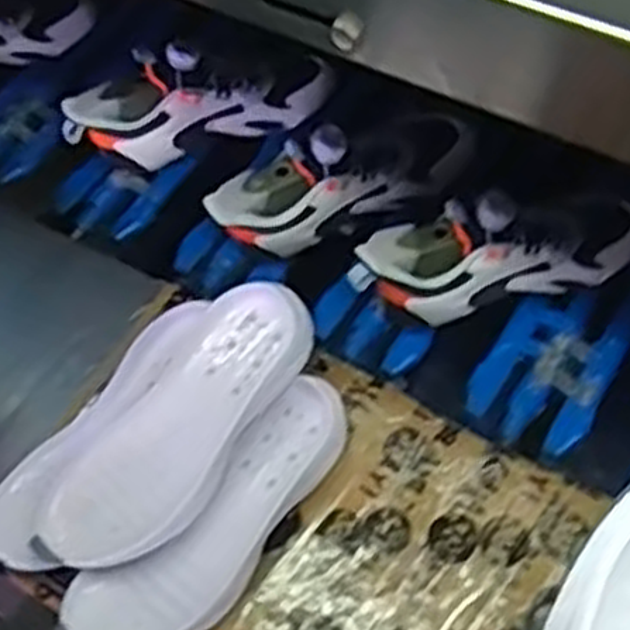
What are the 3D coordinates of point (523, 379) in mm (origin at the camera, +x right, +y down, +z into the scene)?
(156, 48, 756)

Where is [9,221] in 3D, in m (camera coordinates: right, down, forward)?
(-0.284, -0.089, 0.993)

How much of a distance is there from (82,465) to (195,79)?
0.336 m

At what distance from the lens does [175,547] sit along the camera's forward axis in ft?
2.315

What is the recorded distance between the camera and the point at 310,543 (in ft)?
2.299

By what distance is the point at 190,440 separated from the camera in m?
0.710

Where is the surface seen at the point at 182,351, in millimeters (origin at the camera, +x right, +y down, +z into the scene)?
(-91, 24, 733)

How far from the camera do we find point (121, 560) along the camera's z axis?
2.281 ft

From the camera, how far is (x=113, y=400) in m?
0.754

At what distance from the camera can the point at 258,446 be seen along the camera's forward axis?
724 mm

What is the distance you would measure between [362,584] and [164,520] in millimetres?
137

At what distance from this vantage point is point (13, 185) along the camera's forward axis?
38.48 inches

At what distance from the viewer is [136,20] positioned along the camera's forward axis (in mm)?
1022

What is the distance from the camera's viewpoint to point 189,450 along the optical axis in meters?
0.705
